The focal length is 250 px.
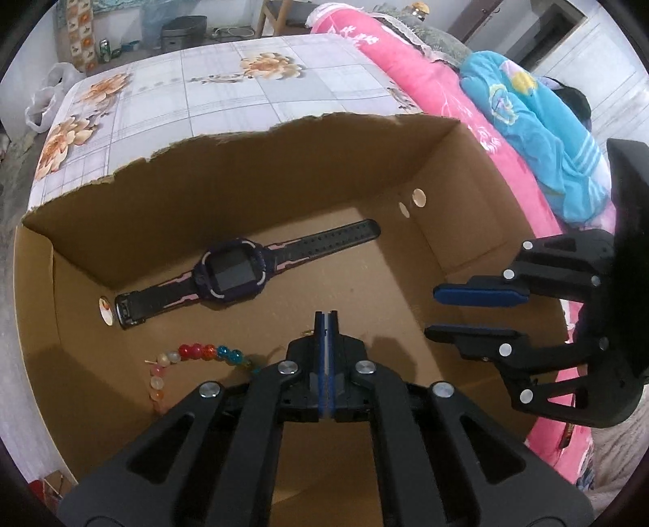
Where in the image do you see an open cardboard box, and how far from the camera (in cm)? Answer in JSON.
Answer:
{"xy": [252, 191], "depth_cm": 13.7}

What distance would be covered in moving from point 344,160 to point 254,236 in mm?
89

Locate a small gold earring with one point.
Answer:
[308, 333]

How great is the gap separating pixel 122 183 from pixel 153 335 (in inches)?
4.56

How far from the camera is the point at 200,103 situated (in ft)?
0.745

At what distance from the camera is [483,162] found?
16.0 cm

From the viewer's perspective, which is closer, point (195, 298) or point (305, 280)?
point (195, 298)

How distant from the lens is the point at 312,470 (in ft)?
0.464

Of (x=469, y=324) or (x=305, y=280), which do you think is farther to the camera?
(x=469, y=324)

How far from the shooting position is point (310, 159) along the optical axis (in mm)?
136

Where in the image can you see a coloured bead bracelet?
(191, 357)

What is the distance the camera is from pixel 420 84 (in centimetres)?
35.6

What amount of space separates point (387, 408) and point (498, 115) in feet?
2.168

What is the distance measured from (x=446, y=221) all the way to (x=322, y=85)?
0.872 feet

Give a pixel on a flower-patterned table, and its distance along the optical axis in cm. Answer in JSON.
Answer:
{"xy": [211, 89], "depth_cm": 24.0}

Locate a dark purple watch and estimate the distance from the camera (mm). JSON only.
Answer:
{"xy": [233, 274], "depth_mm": 165}

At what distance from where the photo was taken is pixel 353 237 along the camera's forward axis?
219 mm

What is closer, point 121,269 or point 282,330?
point 121,269

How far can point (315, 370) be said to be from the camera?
7.9cm

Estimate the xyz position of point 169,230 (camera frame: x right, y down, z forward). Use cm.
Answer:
(-9.2, -1.7, 12.4)

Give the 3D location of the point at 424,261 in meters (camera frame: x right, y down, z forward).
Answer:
(0.099, 0.003, 0.239)

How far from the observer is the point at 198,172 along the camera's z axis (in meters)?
0.100
